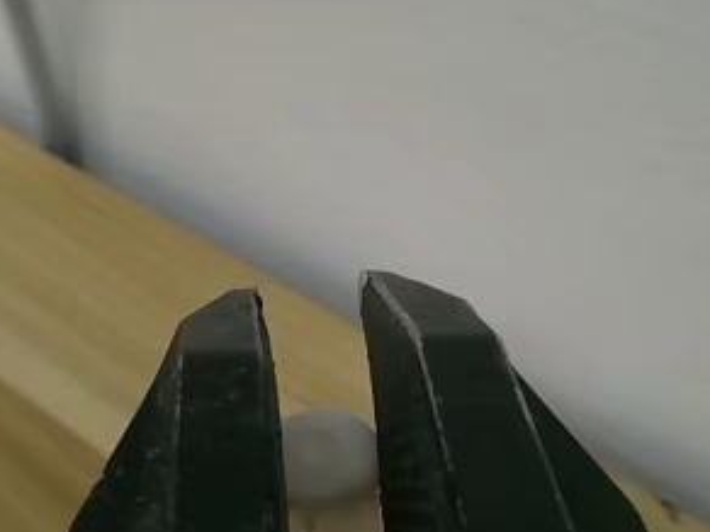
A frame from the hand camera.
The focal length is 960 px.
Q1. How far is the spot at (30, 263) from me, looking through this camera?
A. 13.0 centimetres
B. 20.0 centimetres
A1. B

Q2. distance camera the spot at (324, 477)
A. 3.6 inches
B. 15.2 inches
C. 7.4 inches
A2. A

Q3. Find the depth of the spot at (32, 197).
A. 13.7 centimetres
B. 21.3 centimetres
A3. B

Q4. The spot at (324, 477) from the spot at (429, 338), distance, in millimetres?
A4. 20 millimetres.

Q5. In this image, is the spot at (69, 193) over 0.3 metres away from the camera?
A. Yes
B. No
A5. B

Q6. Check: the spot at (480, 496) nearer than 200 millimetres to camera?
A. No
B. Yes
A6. B

